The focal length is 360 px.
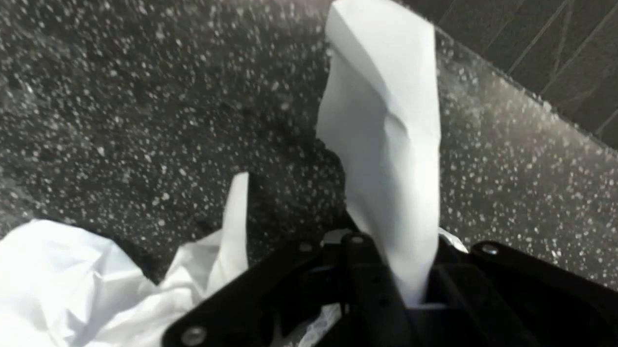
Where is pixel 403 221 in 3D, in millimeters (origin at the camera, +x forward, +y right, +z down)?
(117, 31, 16)

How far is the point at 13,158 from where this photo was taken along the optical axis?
19.9 centimetres

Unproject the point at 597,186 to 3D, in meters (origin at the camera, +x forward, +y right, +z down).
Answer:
(0.175, 0.140, 0.007)

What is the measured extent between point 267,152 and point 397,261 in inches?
3.66

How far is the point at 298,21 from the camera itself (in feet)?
0.526

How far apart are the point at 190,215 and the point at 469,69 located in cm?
16.2

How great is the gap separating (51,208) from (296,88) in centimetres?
16.1

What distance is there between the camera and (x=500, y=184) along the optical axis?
0.585ft

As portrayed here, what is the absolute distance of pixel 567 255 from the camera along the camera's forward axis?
0.188 metres

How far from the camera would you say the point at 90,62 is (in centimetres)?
17.5

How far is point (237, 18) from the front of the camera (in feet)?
0.532

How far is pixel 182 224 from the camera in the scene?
20.5cm

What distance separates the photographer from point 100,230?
21.1 cm

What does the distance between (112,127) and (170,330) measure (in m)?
0.140

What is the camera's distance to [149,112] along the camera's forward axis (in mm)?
182

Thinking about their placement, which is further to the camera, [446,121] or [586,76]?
[586,76]

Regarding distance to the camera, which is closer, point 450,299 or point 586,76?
point 450,299

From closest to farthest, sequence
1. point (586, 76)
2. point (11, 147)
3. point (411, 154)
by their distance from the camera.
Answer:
point (411, 154)
point (11, 147)
point (586, 76)

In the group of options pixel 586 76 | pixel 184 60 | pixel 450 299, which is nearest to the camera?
pixel 450 299

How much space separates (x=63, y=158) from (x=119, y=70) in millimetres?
62

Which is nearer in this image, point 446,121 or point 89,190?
point 446,121

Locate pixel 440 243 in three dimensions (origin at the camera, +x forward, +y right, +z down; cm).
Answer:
(12.4, 4.5, 2.4)

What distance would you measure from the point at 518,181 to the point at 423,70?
96 mm
